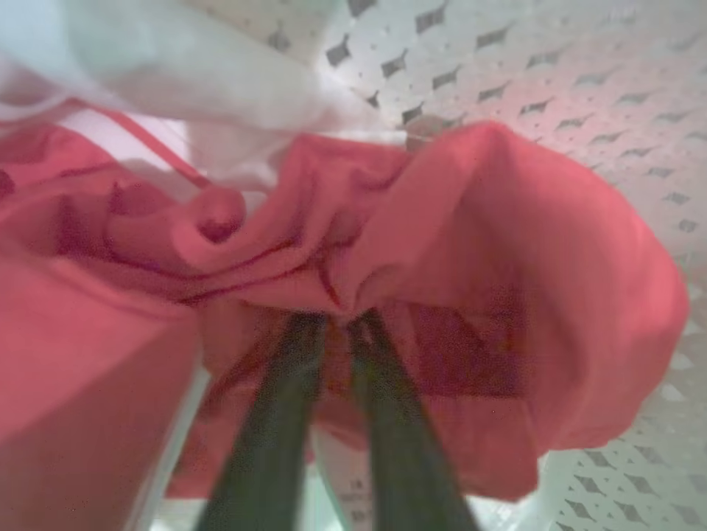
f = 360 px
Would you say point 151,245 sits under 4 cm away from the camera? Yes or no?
no
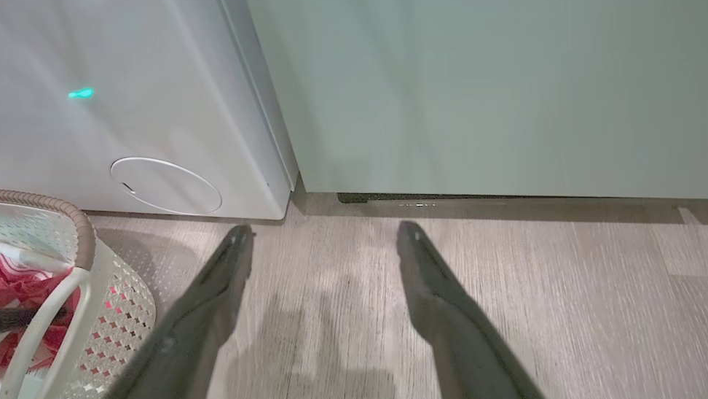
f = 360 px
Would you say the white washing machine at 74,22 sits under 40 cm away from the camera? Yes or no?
yes
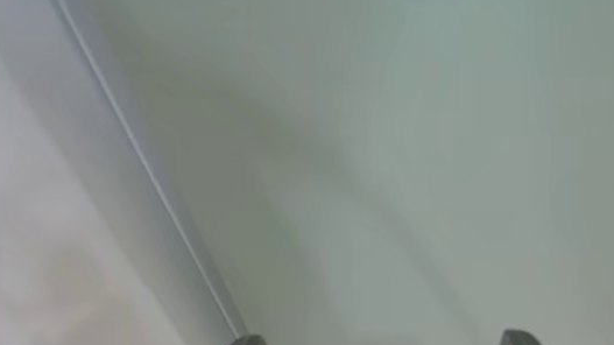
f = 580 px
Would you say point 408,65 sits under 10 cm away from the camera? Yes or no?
no
